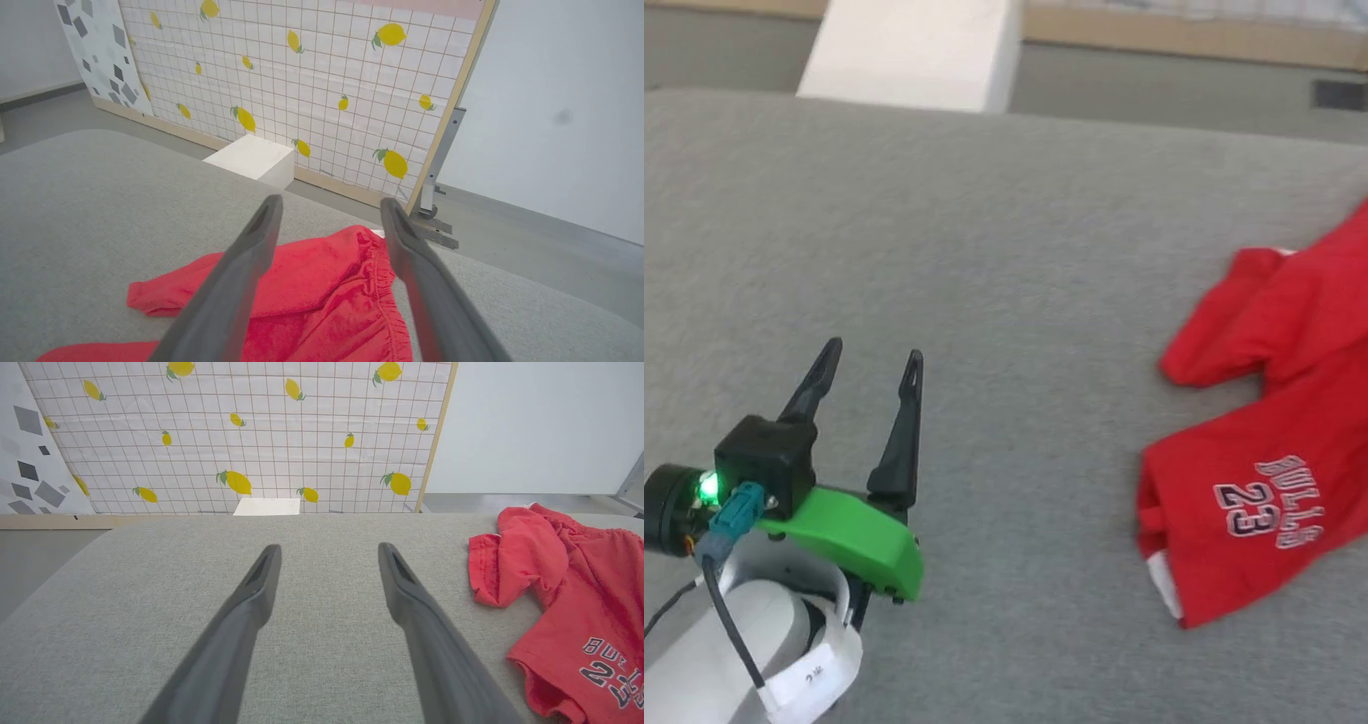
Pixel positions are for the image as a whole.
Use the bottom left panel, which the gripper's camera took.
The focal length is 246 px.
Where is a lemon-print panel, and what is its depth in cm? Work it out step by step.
Position in the image: (250, 437)
Opposite edges: (53, 438), (434, 438)
Size in pixels = 434 - 53 = 381 px
True size ≈ 127.2 cm
Depth = focal length × true size / size in pixels = 246 × 127.2 / 381 = 82.1 cm
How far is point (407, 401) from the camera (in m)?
0.757
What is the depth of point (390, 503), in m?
0.964
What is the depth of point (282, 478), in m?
0.888
